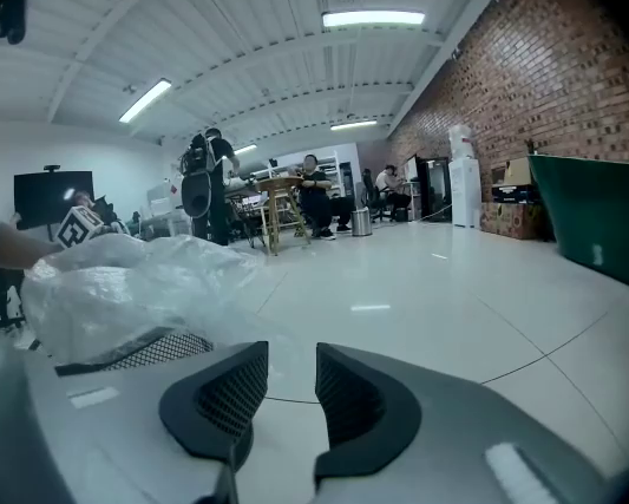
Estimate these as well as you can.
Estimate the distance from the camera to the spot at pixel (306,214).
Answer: 2.30 m.
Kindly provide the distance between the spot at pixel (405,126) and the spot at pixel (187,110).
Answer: 4.81 m.
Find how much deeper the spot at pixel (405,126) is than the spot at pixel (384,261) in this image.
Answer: 2.58 m.
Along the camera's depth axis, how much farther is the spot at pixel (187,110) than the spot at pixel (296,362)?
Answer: 2.11 m.
